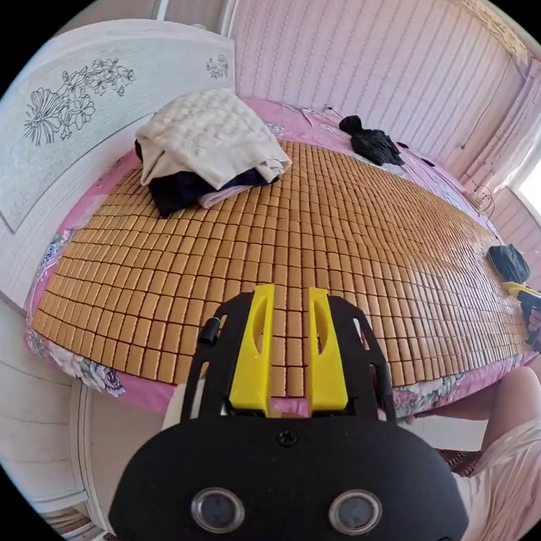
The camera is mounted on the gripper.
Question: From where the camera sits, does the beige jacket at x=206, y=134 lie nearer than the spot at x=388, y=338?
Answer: nope

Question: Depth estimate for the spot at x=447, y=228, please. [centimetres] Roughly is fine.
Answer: around 58 centimetres

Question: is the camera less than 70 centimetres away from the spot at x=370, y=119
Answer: nope

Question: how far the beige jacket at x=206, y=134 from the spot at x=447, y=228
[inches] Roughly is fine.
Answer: around 35 inches

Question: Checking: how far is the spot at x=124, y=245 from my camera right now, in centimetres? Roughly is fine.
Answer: around 31 centimetres

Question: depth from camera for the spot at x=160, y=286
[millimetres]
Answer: around 278 millimetres

